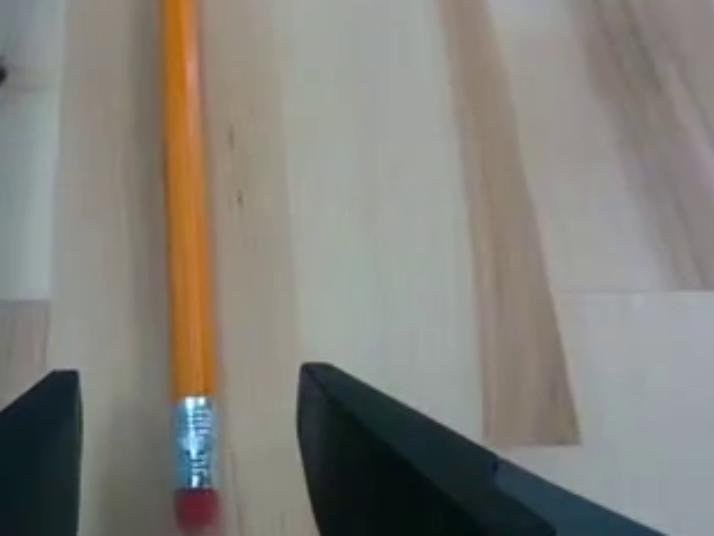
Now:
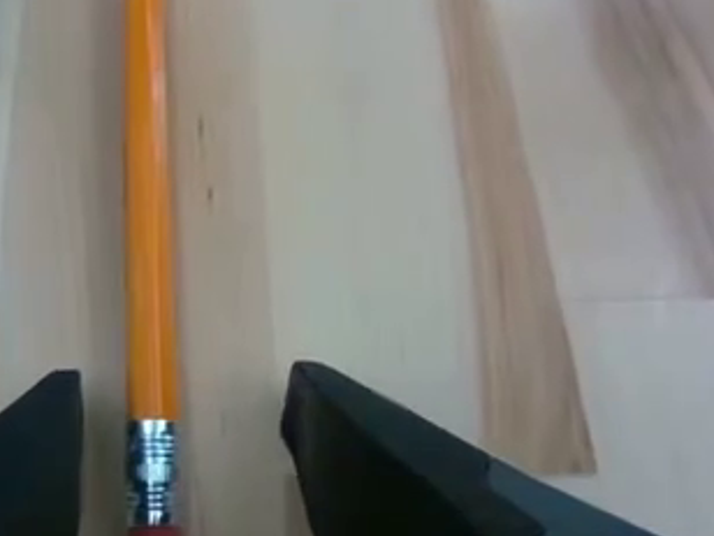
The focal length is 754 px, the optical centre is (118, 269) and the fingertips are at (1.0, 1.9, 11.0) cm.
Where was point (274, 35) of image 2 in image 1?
[296, 52]
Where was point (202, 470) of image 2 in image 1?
[237, 441]
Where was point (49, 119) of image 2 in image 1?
[94, 128]
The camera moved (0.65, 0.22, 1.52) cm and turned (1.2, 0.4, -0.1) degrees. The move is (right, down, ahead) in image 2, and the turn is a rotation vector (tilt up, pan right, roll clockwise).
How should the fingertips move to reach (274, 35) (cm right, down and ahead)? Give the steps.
Same point in image 1: (296, 52)
Lens distortion: small
Corrected for the turn = (296, 52) rotated by (-1.2, -0.4, 0.1) degrees = (290, 70)
Disparity in y = 70 − 35 = 35 px
Pixels from centre = 70 − 269 = -199 px
Depth = (focal length × move down − pixels from centre × move ahead) ÷ disparity = (754 × 0.22 − (-199) × 1.52) ÷ 35 = (165.88 − (-302.48)) ÷ 35 = 468.36 ÷ 35 = 13.4 cm
Right of the camera = (x − centre x) × depth ÷ focal length = (274 − 118) × 13.4 ÷ 754 = 2.8 cm
Down from the camera = (y − centre y) × depth ÷ focal length = (35 − 269) × 13.4 ÷ 754 = -4.2 cm
From the fingertips = (right, down, depth) − fingertips = (2.8, -4.2, 13.4) − (1.0, 1.9, 11.0) = (1.8, -6.1, 2.4) cm
Would the fingertips close on that exact spot? no
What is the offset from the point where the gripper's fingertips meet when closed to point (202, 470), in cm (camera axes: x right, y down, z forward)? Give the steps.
Same point in image 1: (237, 441)
Lens distortion: small
Corrected for the turn = (237, 441) rotated by (-1.2, -0.4, 0.1) degrees = (232, 458)
Disparity in x = 232 − 202 = 30 px
Pixels from centre = 232 − 118 = 114 px
Depth = (focal length × move right − pixels from centre × move ahead) ÷ disparity = (754 × 0.65 − 114 × 1.52) ÷ 30 = (490.1 − 173.28) ÷ 30 = 316.82 ÷ 30 = 10.6 cm
Right of the camera = (x − centre x) × depth ÷ focal length = (202 − 118) × 10.6 ÷ 754 = 1.2 cm
Down from the camera = (y − centre y) × depth ÷ focal length = (470 − 269) × 10.6 ÷ 754 = 2.8 cm
From the fingertips = (right, down, depth) − fingertips = (1.2, 2.8, 10.6) − (1.0, 1.9, 11.0) = (0.2, 0.9, -0.4) cm
Would the fingertips close on that exact spot? yes
